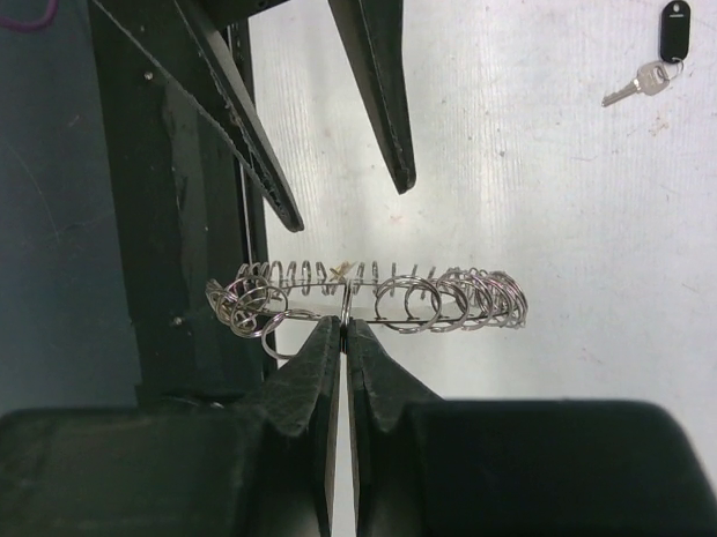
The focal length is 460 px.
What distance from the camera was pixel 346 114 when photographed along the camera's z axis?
1.362ft

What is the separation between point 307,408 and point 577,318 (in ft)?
1.298

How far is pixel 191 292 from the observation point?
45.9 centimetres

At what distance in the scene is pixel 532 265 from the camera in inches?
16.18

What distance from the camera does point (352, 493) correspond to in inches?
18.32

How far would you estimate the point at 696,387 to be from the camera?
1.332 ft

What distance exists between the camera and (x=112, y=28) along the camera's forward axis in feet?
1.411

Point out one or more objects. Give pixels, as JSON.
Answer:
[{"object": "keyring", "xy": [674, 35]}]

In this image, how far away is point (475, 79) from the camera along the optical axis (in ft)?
1.300

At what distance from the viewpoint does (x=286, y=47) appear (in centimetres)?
41.4

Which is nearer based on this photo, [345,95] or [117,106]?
[345,95]

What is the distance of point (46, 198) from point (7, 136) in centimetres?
7.5

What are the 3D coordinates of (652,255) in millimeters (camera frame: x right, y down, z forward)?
(256, -11, 396)

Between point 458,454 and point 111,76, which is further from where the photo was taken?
point 111,76

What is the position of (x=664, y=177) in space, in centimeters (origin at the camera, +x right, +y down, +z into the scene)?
(25.9, -7.8, 38.6)

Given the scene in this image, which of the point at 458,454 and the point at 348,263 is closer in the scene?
the point at 458,454

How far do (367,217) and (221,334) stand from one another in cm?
19.0

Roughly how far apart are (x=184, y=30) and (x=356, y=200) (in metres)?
0.317
